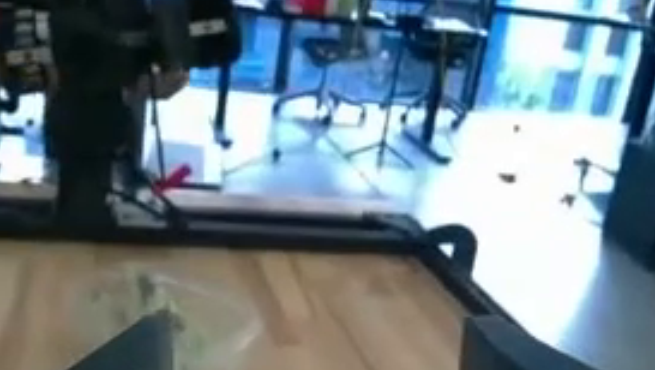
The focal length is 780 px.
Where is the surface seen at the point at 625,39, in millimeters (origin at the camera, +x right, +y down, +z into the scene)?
(1746, -854, 4852)

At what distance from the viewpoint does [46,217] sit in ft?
2.48

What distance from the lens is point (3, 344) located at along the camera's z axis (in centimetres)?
56.3

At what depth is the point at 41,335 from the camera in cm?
58.3

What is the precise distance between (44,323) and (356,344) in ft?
0.84

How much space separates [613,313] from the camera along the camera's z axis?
9.541 ft

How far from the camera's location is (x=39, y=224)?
2.459 ft

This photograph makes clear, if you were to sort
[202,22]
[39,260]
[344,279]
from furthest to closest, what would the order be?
[344,279] > [39,260] > [202,22]

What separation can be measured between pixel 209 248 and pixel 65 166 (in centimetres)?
16.7

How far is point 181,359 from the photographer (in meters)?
0.56

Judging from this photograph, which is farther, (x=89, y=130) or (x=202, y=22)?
(x=89, y=130)

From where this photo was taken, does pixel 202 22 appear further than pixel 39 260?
No

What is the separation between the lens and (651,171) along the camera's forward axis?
137.48 inches

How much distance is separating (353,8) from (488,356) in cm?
398.0

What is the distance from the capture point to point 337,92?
4112 mm

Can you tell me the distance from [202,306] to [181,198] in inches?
12.47

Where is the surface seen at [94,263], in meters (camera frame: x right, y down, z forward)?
(-0.222, 0.074, 0.726)

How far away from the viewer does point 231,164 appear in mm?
3606

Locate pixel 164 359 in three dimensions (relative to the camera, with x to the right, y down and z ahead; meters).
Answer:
(-0.020, 0.021, 0.094)

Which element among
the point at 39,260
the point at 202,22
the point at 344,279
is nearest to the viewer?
the point at 202,22

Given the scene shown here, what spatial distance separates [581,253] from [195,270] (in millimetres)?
2992

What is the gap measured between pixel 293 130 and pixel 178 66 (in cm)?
373.6
